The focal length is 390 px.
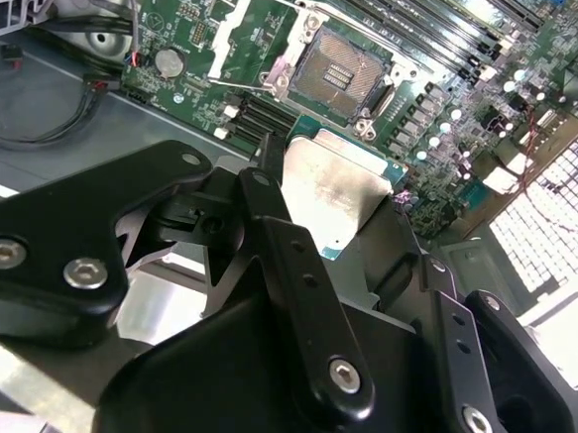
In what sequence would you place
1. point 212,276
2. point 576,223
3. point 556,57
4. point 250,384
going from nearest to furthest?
1. point 250,384
2. point 212,276
3. point 576,223
4. point 556,57

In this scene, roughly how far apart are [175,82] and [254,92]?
6.0cm

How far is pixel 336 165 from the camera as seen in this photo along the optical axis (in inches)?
5.57

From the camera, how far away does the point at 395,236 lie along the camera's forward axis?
13.4 centimetres

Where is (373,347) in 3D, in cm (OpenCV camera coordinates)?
(1.7, 2.7, 8.1)

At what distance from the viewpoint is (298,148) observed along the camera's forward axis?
0.138 m

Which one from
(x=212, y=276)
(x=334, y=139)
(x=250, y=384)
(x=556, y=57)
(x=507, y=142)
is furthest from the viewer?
(x=507, y=142)

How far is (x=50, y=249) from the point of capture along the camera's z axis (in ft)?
0.207

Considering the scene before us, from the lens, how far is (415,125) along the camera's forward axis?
301 mm

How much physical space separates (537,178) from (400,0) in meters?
0.166

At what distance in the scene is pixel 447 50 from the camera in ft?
0.890

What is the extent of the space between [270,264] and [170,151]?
0.044m

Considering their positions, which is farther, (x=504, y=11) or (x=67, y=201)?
(x=504, y=11)

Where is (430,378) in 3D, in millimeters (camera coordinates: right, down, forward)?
(28, 32, 76)

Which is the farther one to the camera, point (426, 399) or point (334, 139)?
point (334, 139)

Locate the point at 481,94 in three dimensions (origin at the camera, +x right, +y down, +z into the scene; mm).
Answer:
(146, -92, 290)

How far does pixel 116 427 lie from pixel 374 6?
0.278 metres

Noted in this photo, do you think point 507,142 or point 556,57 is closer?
point 556,57

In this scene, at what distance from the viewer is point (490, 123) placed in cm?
29.5

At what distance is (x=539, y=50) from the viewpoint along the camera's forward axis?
0.270 meters

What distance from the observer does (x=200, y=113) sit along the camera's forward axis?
12.21 inches

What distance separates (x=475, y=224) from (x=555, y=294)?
0.107 m

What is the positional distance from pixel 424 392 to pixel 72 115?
258 millimetres
